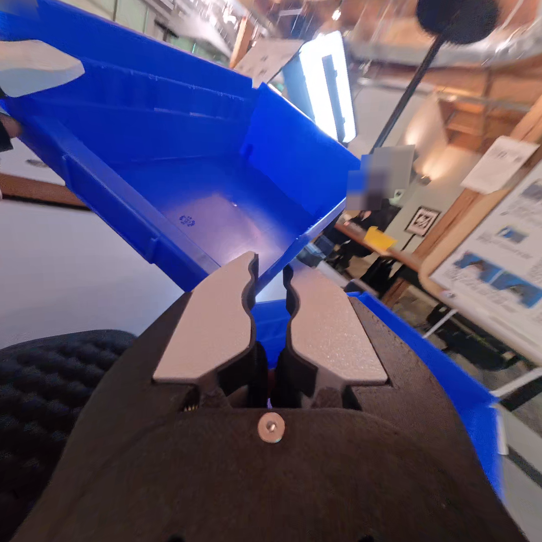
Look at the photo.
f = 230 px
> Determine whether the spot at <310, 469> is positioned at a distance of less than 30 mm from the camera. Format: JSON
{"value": false}
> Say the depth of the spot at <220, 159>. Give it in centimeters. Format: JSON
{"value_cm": 33.1}
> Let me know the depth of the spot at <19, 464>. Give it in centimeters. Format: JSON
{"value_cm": 13.1}
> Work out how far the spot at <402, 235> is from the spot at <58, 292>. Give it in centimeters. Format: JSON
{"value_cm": 364.8}
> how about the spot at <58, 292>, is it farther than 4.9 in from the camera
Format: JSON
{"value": true}
